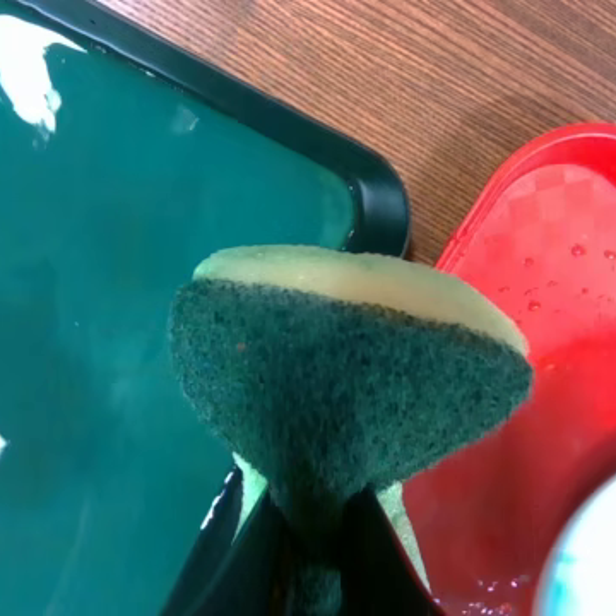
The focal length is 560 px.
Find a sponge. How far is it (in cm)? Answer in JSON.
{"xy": [348, 358], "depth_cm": 8.2}
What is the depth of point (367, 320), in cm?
8.1
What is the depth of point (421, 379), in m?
0.083
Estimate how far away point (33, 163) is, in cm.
18.6
